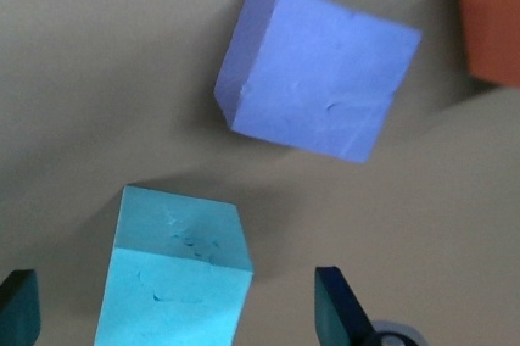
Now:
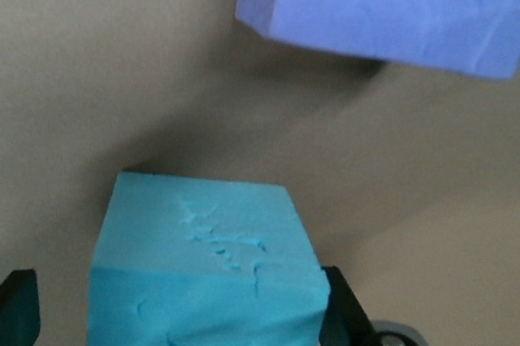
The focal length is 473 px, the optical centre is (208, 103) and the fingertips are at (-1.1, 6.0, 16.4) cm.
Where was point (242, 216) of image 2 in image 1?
[206, 223]
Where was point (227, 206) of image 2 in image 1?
[196, 215]
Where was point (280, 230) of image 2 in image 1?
[229, 234]
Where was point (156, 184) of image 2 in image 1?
[150, 197]
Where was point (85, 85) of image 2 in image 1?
[108, 127]
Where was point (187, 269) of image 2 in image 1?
[169, 254]
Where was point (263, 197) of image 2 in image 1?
[220, 211]
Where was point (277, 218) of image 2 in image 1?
[227, 226]
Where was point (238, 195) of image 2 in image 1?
[203, 208]
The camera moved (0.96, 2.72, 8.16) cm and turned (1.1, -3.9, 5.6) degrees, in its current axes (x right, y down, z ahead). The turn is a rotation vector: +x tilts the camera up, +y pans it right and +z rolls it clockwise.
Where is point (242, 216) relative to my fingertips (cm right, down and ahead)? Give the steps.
In image 1: (206, 223)
Lens distortion: small, but there's too little parallax to triangulate reliably
Depth ≈ 15.0 cm
Right of the camera = (x - centre x) * depth / focal length = (242 - 208) * 15.0 / 473 = 1.1 cm
Down from the camera = (y - centre y) * depth / focal length = (216 - 103) * 15.0 / 473 = 3.6 cm
From the fingertips = (right, down, depth) - fingertips = (1.1, 3.6, 15.0) - (-1.1, 6.0, 16.4) = (2.2, -2.4, -1.4) cm
Between the fingers? no
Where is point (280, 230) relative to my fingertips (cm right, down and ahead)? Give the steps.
In image 1: (229, 234)
Lens distortion: small, but there's too little parallax to triangulate reliably
Depth ≈ 14.4 cm
Right of the camera = (x - centre x) * depth / focal length = (280 - 208) * 14.4 / 473 = 2.2 cm
Down from the camera = (y - centre y) * depth / focal length = (230 - 103) * 14.4 / 473 = 3.9 cm
From the fingertips = (right, down, depth) - fingertips = (2.2, 3.9, 14.4) - (-1.1, 6.0, 16.4) = (3.3, -2.1, -2.0) cm
Between the fingers? no
